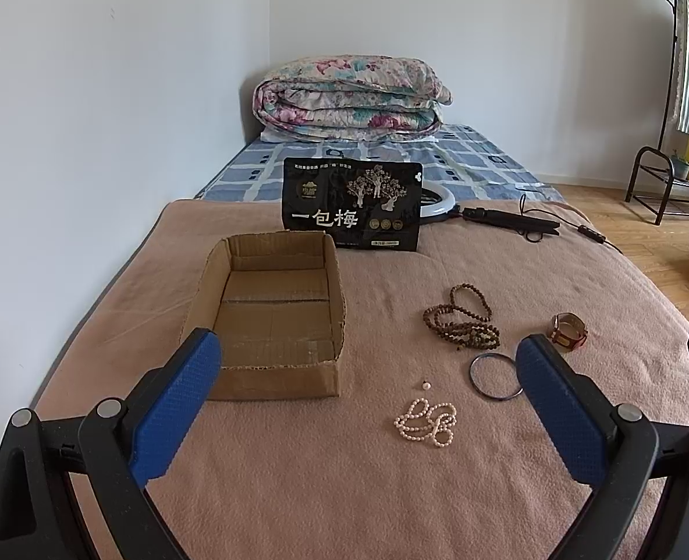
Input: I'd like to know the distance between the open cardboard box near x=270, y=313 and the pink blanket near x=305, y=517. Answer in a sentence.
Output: The 3D distance between the open cardboard box near x=270, y=313 and the pink blanket near x=305, y=517 comes to 27.3 centimetres.
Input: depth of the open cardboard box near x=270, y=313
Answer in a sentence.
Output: The picture puts the open cardboard box near x=270, y=313 at a depth of 47.1 centimetres.
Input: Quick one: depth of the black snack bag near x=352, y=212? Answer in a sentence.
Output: The camera sees the black snack bag near x=352, y=212 at a depth of 59.2 centimetres.
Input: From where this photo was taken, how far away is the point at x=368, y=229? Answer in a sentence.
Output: The estimated depth of the point at x=368, y=229 from the camera is 59.7 centimetres.
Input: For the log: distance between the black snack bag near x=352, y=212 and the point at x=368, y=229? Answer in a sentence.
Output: Measured point to point, the black snack bag near x=352, y=212 and the point at x=368, y=229 are 3.8 centimetres apart.
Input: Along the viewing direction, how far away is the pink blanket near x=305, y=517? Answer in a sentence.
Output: The pink blanket near x=305, y=517 is at a depth of 25.9 centimetres.
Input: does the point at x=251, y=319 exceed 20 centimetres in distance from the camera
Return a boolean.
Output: True
